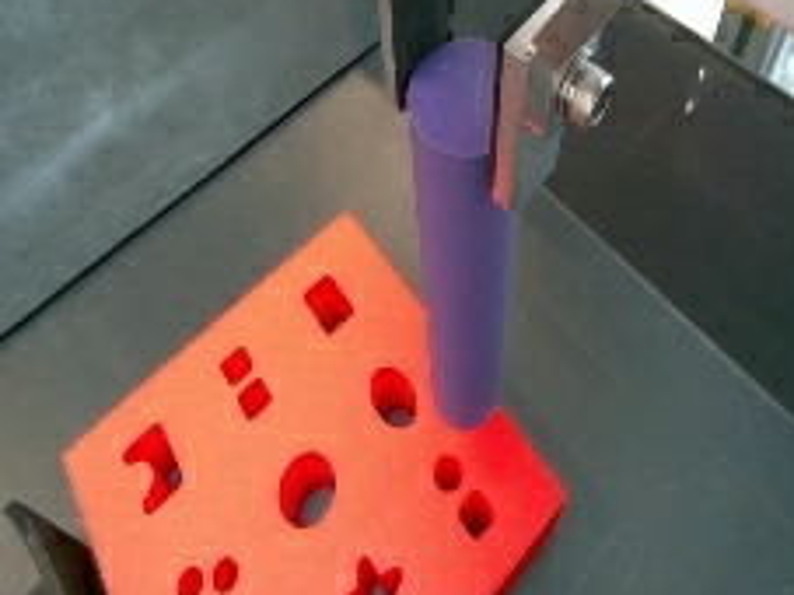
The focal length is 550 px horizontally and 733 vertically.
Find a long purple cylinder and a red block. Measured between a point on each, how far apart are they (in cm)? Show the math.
Long purple cylinder: pixel (466, 239), depth ≈ 15.8 cm
Red block: pixel (295, 474), depth ≈ 34.3 cm
Difference in the image plane ≈ 14.8 cm
Depth difference = 34.3 − 15.8 = 18.5 cm
Distance = √(difference in the image plane² + depth difference²) = √(14.8² + 18.5²) = 23.7 cm
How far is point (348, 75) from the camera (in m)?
0.57
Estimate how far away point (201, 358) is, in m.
0.37
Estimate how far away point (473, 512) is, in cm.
33.2
